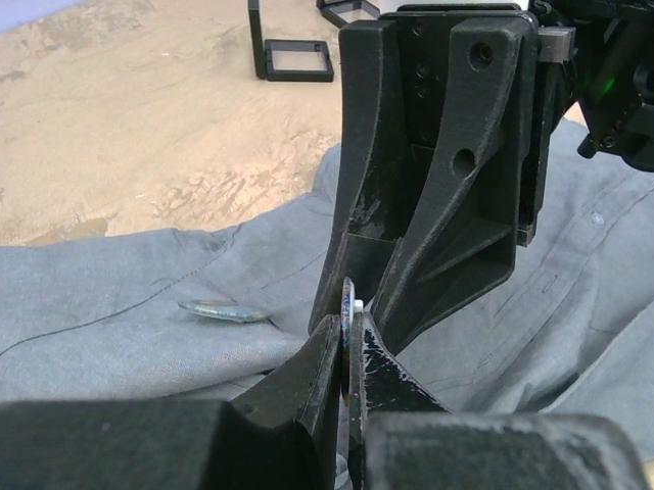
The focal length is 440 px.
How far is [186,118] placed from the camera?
415 mm

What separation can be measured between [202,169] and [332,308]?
0.805 feet

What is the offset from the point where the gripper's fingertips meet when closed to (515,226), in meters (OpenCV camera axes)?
(0.067, -0.034, 0.019)

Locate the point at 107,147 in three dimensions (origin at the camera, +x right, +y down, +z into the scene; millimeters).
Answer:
(-181, -81, 384)

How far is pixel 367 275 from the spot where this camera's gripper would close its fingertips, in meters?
0.032

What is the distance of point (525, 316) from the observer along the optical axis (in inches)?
11.55

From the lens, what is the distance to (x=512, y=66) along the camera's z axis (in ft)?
0.408

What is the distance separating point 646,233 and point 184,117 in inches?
16.68

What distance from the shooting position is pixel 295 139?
1.336 feet

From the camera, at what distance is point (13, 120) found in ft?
1.303

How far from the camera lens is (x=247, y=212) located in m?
0.349

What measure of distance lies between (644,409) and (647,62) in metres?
0.207

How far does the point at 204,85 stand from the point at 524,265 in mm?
347

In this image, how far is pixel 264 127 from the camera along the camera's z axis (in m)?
0.416

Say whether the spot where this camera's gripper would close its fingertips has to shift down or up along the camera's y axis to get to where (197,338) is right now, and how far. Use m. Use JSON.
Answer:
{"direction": "down", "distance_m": 0.027}

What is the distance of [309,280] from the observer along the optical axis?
0.995 ft

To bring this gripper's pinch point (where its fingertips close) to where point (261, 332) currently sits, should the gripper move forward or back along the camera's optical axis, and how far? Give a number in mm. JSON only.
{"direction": "forward", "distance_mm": 114}

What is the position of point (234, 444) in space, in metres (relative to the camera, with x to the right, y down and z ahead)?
(-0.008, 0.018, 0.040)

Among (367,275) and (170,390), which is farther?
(170,390)

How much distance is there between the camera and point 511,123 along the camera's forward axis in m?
0.140

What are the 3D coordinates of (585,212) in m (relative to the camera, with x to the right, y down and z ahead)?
(0.223, -0.028, 0.357)

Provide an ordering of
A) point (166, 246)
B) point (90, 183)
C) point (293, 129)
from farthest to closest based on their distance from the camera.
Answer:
point (293, 129) > point (90, 183) > point (166, 246)

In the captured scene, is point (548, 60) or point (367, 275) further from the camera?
point (367, 275)

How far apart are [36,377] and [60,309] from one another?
44 mm

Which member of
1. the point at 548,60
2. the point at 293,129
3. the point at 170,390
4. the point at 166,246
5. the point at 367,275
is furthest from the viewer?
the point at 293,129

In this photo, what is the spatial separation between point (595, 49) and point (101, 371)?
0.987ft

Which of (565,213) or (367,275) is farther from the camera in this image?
(565,213)
